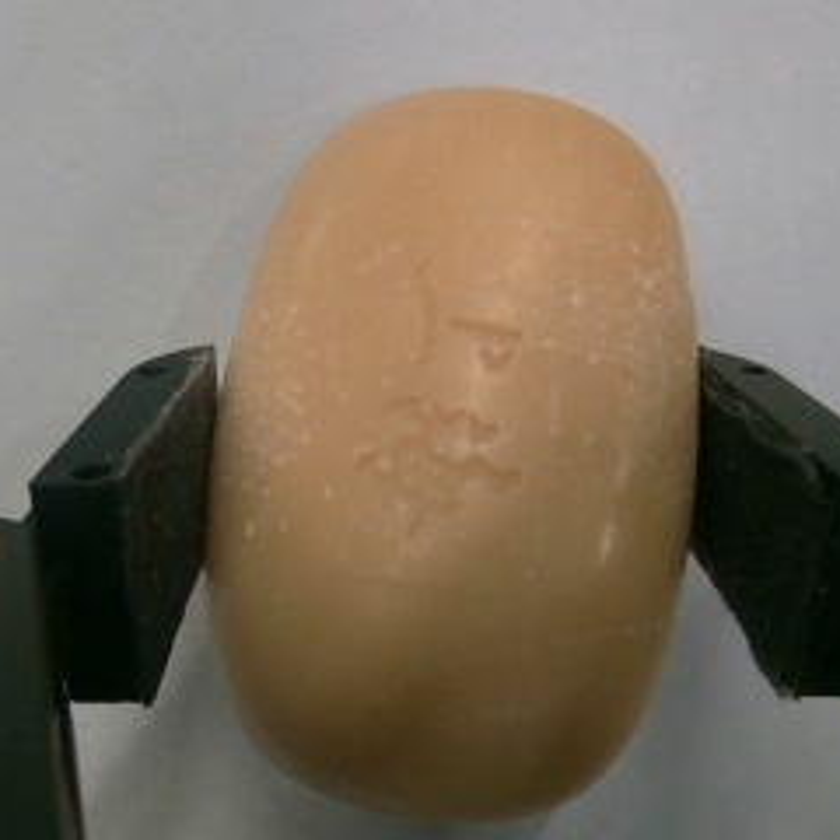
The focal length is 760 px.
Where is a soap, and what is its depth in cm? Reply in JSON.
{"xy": [453, 467], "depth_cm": 7.8}
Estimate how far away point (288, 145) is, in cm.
12.3
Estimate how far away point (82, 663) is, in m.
0.077
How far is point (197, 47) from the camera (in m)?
0.125
